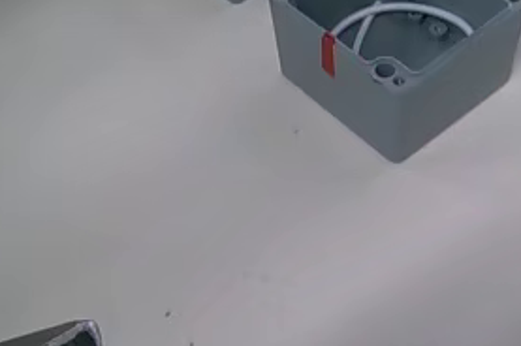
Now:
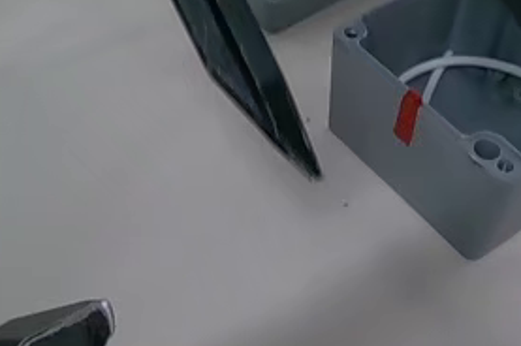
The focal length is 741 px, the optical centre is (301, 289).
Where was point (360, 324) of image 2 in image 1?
[308, 220]
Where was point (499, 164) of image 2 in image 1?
[394, 80]
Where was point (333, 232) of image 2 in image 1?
[287, 154]
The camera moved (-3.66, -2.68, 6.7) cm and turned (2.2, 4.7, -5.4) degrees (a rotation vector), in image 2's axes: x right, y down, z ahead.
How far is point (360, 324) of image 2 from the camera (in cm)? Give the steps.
In image 1: (308, 220)
Lens distortion: small
Corrected for the turn = (308, 220) rotated by (-2.2, -4.7, 5.4) degrees = (252, 247)
Parallax in x = 252 - 360 = -108 px
Pixels from centre = 252 - 301 = -49 px
Depth = (focal length × move right - pixels from centre × move ahead) / parallax = (741 × (-3.66) - (-49) × 6.7) / (-108) = (-2712.06 - (-328.3)) / (-108) = -2383.76 / (-108) = 22.1 cm
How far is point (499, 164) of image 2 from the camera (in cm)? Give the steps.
In image 1: (394, 80)
Lens distortion: small
Corrected for the turn = (394, 80) rotated by (-2.2, -4.7, 5.4) degrees = (350, 119)
Parallax in x = 350 - 499 = -149 px
Pixels from centre = 350 - 301 = 49 px
Depth = (focal length × move right - pixels from centre × move ahead) / parallax = (741 × (-3.66) - 49 × 6.7) / (-149) = (-2712.06 - 328.3) / (-149) = -3040.36 / (-149) = 20.4 cm
